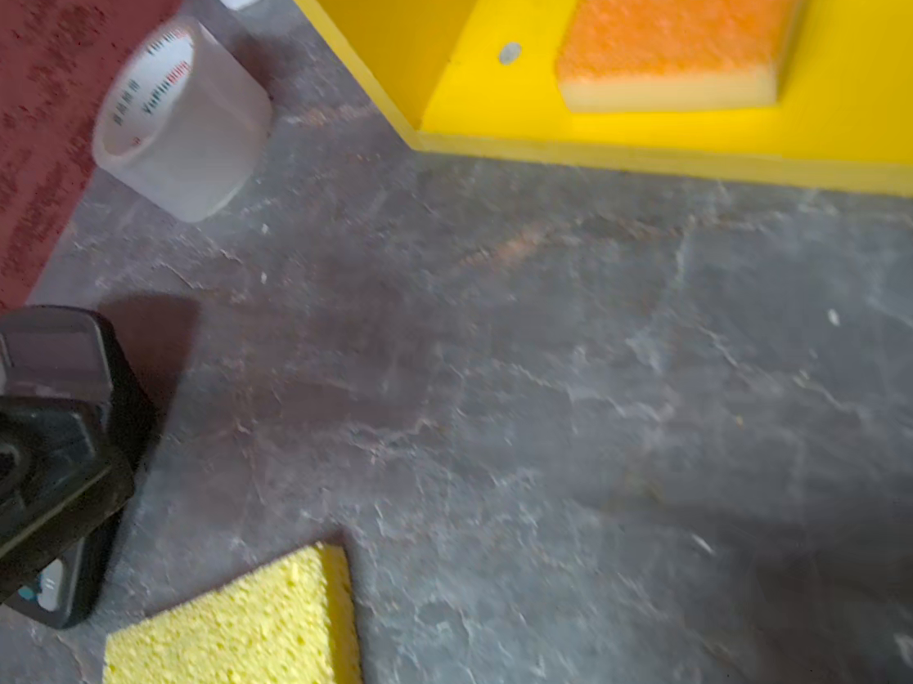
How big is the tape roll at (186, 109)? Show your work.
True span ~ 8.5 cm
Opposite edges: (139, 192), (231, 56)
Span in the image = sqrt((231 - 139)**2 + (192 - 56)**2) = 164 px
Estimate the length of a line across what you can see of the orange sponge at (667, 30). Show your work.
True span ~ 6.8 cm
Opposite edges: (568, 30), (792, 30)
Span in the image = 792 - 568 = 224 px
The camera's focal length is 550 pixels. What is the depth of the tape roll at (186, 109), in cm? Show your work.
Distance from the camera = focal length * true span / span in the image = 550 * 8.5 / 164 = 28.5 cm
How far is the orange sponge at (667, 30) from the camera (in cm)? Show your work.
Distance from the camera = focal length * true span / span in the image = 550 * 6.8 / 224 = 16.7 cm
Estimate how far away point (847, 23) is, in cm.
16.1
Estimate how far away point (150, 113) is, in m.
0.33
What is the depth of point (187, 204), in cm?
31.5
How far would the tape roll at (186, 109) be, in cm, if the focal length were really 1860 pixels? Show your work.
Distance from the camera = focal length * true span / span in the image = 1860 * 8.5 / 164 = 96.4 cm
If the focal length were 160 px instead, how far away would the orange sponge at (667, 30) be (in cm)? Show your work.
Distance from the camera = focal length * true span / span in the image = 160 * 6.8 / 224 = 4.9 cm
